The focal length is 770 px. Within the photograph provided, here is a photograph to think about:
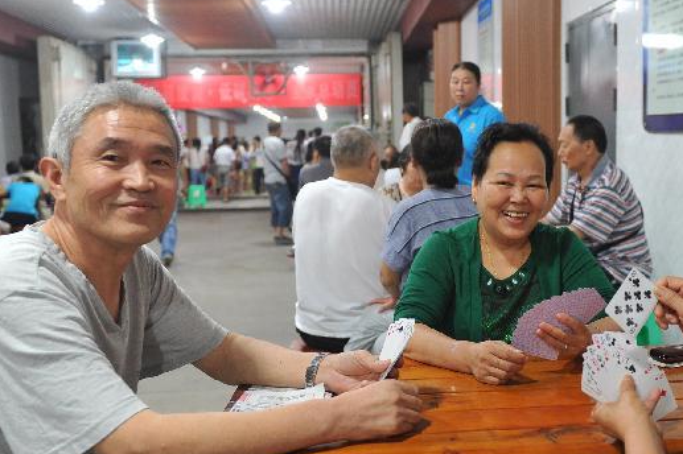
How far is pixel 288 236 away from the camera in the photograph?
11211mm

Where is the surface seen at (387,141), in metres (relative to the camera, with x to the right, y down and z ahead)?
(0.90, -1.64, 14.79)

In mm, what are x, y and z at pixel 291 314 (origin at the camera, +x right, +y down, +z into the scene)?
(-384, 693, 6176)

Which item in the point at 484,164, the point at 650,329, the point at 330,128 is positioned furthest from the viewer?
the point at 330,128

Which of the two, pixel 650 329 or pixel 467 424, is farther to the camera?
pixel 650 329

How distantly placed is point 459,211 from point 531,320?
48.4 inches

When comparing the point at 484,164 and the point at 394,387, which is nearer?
the point at 394,387

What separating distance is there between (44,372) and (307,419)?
1.37ft

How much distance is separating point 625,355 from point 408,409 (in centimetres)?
40

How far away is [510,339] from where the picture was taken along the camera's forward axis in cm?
198

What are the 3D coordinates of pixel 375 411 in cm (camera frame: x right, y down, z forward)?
(6, 32, 135)

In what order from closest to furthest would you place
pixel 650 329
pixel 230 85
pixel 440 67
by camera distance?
pixel 650 329 → pixel 440 67 → pixel 230 85

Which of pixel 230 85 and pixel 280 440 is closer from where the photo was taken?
pixel 280 440

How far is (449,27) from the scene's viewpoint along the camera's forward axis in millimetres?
10021

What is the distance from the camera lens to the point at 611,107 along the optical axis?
4269 millimetres

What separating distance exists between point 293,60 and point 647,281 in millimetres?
15193

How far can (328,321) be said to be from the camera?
3239mm

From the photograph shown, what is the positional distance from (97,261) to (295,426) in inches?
20.3

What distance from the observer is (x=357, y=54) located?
51.8 feet

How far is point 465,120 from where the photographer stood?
5.41 metres

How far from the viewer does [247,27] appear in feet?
40.1

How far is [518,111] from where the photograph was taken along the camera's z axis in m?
5.35

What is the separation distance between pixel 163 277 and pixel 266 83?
53.5ft
